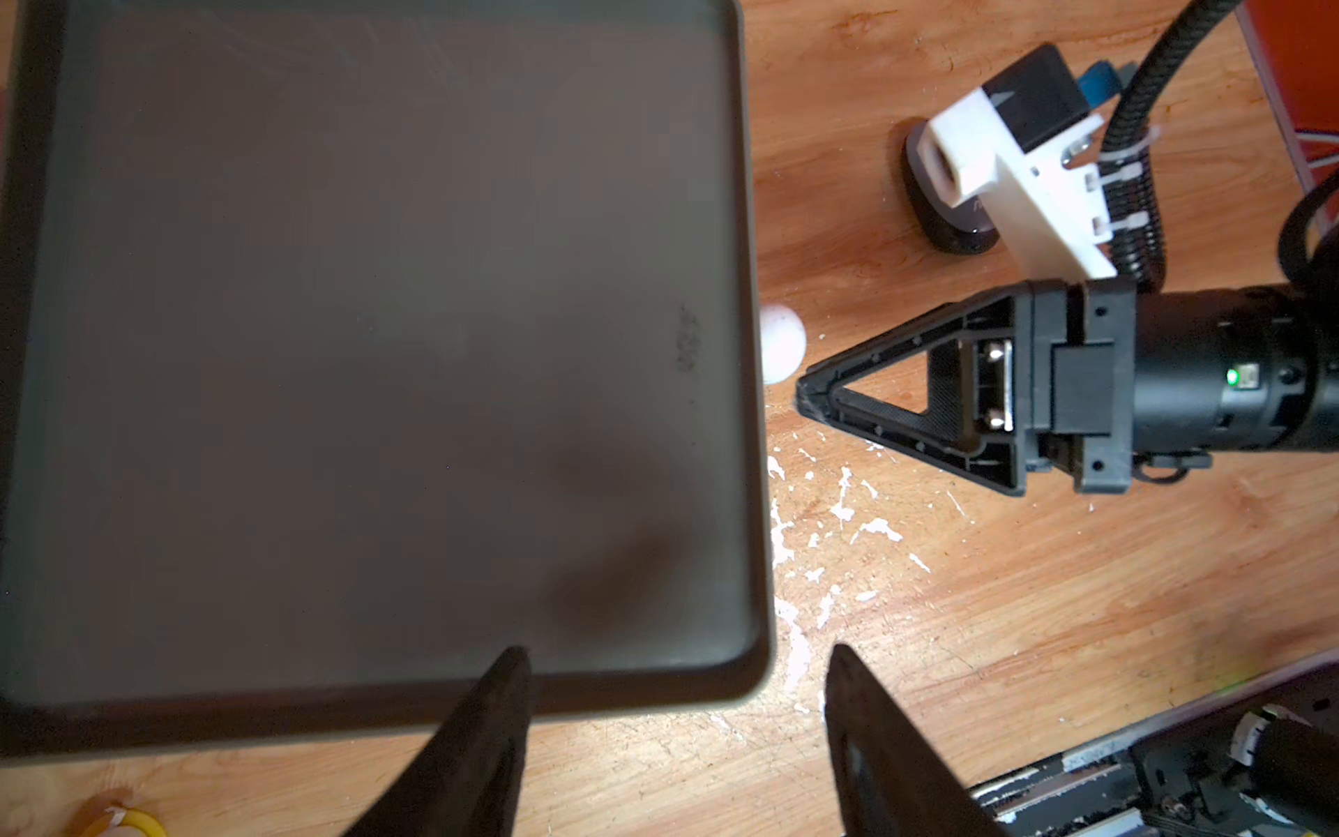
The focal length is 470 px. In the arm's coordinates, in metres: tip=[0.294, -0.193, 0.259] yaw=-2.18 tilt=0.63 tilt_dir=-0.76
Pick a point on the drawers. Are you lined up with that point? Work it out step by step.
Drawers: at (362, 327)
Going straight down, the gripper lands at: (662, 620)
Offset right in the image: about -0.081 m
Offset up in the image: about 0.075 m
Image right, in the arm's axes = (cos(yaw), sin(yaw)) = (cos(-2.18), sin(-2.18)) = (-0.572, -0.820)
Image up, in the arm's axes = (-sin(yaw), cos(yaw)) = (0.820, -0.572)
Move = offset right * image right + offset up * image up = -0.081 * (-0.572, -0.820) + 0.075 * (0.820, -0.572) = (0.108, 0.024) m
Target = tip + move = (0.294, -0.193) + (0.108, 0.024) = (0.402, -0.169) m
Length of the move = sqrt(0.108^2 + 0.024^2) = 0.111 m
Lined up (within 0.02 m)? 0.111 >= 0.02, so no
